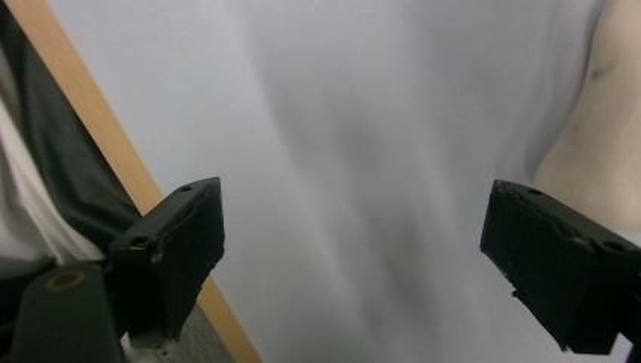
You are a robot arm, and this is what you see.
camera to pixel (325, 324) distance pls Roughly 18.7 cm.
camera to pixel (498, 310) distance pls Roughly 17.7 cm.
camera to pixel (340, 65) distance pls Roughly 14.2 cm.
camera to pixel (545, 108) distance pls Roughly 14.2 cm.
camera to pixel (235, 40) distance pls Roughly 14.1 cm.
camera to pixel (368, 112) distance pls Roughly 14.8 cm.
